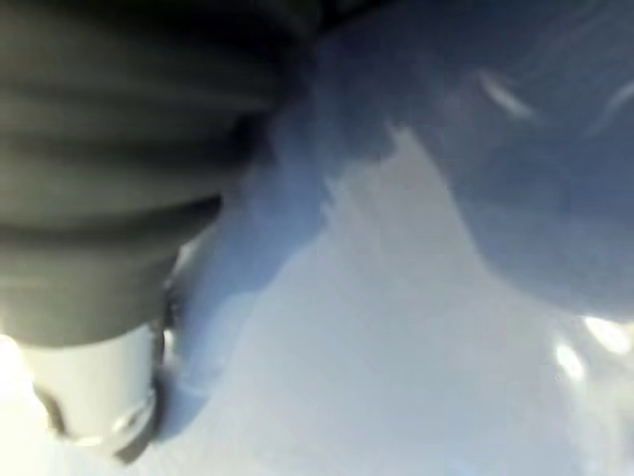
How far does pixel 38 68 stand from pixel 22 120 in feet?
0.054

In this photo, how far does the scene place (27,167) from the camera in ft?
0.302

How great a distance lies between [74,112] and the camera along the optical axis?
90 mm

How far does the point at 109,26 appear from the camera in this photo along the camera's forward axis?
84mm

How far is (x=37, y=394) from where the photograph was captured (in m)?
0.171

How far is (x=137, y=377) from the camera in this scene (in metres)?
0.188

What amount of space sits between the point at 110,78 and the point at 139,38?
0.015 metres

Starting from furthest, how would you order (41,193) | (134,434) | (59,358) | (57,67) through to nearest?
(134,434) > (59,358) > (41,193) > (57,67)

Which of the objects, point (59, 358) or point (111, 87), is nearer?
point (111, 87)

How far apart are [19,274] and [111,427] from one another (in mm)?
143

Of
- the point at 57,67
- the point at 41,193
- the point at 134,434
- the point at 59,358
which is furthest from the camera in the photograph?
the point at 134,434

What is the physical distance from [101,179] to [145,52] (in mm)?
45

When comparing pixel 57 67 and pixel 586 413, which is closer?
pixel 57 67

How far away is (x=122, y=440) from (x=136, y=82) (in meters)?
0.230

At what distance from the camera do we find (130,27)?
89 millimetres

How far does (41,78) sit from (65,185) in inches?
1.33

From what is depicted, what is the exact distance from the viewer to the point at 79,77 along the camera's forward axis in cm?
8.5

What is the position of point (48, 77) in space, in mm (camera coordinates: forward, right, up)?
(80, -71, 47)

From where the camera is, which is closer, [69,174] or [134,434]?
[69,174]

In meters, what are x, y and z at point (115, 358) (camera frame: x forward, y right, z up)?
(0.168, -0.109, -0.061)

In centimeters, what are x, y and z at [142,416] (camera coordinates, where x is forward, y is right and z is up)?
(21.0, -11.8, -11.8)

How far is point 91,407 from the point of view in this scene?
0.596ft

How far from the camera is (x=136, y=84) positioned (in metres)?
0.096
